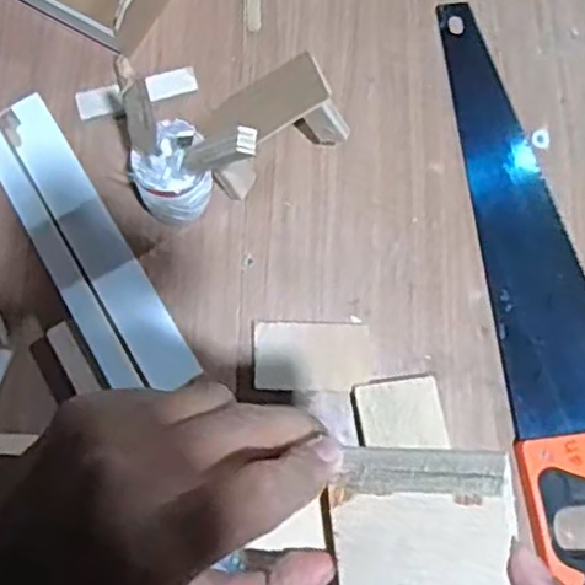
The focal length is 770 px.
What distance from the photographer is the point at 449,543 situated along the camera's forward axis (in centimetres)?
25.7

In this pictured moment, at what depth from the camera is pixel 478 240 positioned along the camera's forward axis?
67.9 cm

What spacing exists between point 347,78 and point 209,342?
27.0cm

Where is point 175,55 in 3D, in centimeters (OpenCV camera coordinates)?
(-10.8, -21.9, 69.0)

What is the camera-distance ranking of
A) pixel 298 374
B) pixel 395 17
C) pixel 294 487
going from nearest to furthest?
pixel 294 487 < pixel 298 374 < pixel 395 17

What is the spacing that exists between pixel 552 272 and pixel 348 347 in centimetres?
18.5

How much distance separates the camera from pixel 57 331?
0.634 m

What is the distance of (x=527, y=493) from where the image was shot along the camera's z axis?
633mm

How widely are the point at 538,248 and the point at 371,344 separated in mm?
166

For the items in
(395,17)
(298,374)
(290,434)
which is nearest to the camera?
(290,434)

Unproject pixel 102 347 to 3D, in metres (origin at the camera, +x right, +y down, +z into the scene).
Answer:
(-0.155, 0.044, 0.626)

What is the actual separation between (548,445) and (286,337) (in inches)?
8.55

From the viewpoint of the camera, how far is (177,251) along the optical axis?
0.666 metres

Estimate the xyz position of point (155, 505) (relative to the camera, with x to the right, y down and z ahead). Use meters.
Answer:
(-0.044, 0.067, 0.249)

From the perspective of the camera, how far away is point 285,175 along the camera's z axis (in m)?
0.684

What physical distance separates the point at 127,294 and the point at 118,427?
0.386 m

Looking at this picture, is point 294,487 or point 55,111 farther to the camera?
point 55,111

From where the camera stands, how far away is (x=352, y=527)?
26.7 cm

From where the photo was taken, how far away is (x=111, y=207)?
665 millimetres

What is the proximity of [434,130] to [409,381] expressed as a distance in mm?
223

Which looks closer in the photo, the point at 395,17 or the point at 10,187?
the point at 10,187

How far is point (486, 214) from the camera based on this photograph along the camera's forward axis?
2.236 feet
